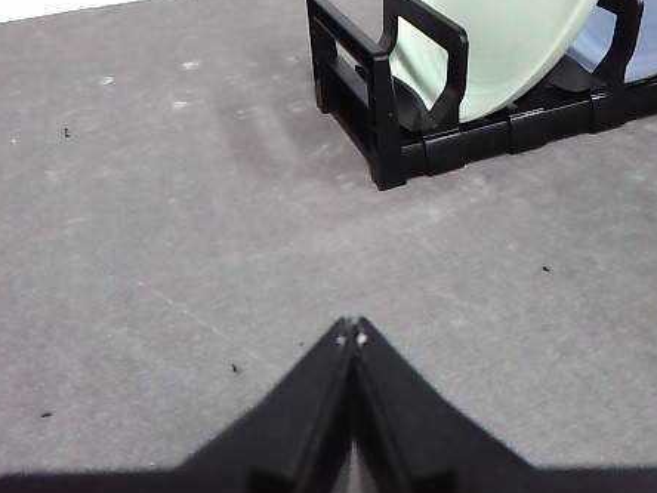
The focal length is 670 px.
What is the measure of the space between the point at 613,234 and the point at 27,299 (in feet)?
0.912

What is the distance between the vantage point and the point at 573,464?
0.748ft

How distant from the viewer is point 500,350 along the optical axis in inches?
10.63

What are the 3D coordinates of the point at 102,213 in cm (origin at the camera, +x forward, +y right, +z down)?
(37.2, -12.3, -1.8)

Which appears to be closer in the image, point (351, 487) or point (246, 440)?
point (246, 440)

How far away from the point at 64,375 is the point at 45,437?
30 millimetres

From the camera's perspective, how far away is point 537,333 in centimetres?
27.5

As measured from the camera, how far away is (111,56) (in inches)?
21.77

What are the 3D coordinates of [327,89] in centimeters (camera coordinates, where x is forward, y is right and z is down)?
(44.0, -0.1, -10.4)

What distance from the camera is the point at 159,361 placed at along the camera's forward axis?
0.283m

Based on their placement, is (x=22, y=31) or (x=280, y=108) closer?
(x=280, y=108)

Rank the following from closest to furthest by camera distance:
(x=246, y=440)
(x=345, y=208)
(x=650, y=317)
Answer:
(x=246, y=440)
(x=650, y=317)
(x=345, y=208)

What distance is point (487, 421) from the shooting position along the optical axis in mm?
245

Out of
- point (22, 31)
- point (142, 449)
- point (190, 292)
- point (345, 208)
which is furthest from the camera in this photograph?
point (22, 31)

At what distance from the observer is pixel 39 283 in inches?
12.91

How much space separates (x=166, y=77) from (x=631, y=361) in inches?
15.40

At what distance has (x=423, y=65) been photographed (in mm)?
434

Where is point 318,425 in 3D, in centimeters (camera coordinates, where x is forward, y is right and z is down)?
(9.1, -0.1, 2.4)

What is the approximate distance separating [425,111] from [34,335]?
9.11 inches

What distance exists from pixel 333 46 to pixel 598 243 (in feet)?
0.652

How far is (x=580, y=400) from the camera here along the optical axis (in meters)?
0.248

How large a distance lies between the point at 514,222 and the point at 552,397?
10.8 cm

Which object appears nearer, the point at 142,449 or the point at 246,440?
the point at 246,440
